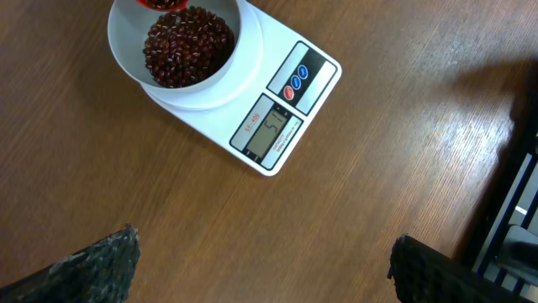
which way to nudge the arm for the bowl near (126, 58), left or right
Left.
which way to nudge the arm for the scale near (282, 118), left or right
Right.
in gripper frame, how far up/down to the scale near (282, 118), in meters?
0.027 m down.
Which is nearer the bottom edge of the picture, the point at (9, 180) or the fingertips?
The fingertips.
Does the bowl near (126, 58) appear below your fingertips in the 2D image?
No.
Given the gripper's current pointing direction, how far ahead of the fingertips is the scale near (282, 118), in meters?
0.217 m.
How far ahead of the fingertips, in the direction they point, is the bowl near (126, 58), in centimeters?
19.2 cm.
